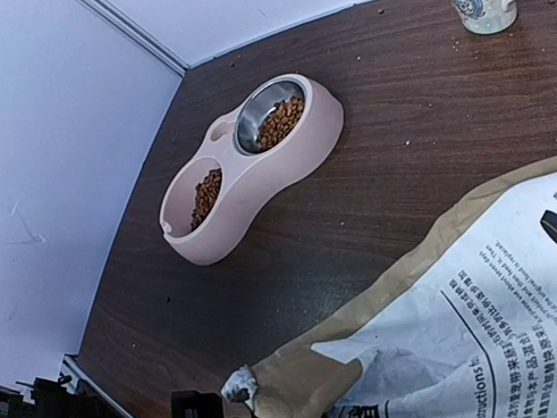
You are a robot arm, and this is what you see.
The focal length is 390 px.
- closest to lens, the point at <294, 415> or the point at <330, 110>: the point at <294, 415>
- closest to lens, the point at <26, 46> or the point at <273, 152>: the point at <273, 152>
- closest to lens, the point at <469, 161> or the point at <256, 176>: the point at <469, 161>
